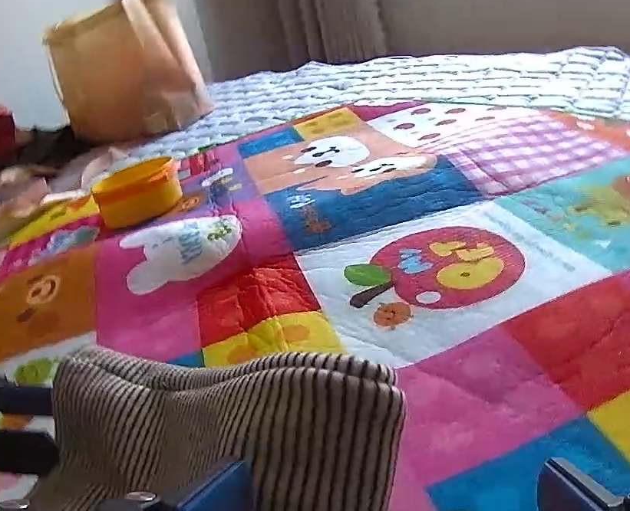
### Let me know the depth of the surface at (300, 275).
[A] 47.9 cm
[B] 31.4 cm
[A]

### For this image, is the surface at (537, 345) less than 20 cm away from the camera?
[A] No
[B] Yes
[A]

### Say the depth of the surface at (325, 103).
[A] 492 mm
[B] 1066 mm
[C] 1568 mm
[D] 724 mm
[B]

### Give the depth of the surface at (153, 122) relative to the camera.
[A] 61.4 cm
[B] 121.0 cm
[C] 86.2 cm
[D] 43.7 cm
[B]

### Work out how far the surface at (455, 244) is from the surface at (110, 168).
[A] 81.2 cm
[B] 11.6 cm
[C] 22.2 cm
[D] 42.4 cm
[A]

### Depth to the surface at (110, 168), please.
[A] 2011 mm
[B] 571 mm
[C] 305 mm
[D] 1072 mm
[D]

